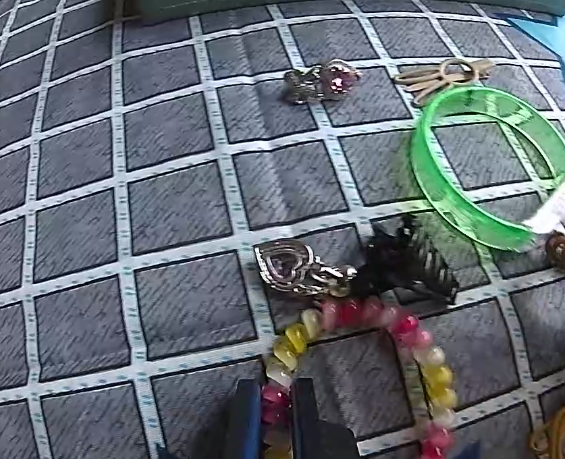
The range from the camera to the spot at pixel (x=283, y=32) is 198 mm.
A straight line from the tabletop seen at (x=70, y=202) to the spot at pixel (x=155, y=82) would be 70 mm long.
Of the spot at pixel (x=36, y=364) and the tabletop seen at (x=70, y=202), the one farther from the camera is the tabletop seen at (x=70, y=202).
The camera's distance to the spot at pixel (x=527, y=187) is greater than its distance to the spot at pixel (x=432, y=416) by 39 mm.
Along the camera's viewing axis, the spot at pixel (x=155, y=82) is 184 mm out.
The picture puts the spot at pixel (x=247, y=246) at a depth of 146 mm.
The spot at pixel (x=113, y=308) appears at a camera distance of 135 mm.
